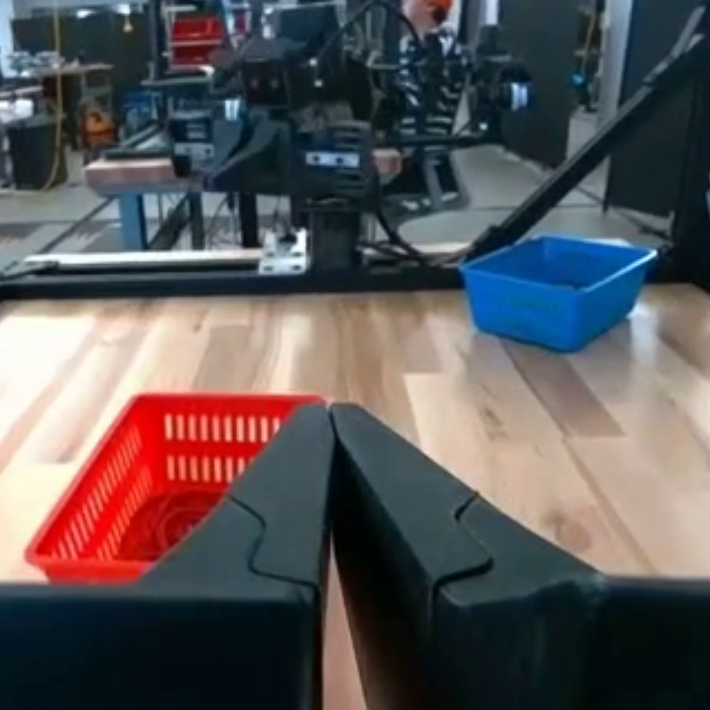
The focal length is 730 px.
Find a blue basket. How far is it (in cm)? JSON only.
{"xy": [583, 295], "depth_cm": 55.8}
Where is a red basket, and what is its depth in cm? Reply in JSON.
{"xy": [181, 443], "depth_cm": 42.0}
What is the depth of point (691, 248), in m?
0.718
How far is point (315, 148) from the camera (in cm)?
55.9
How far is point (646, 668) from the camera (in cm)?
3.6
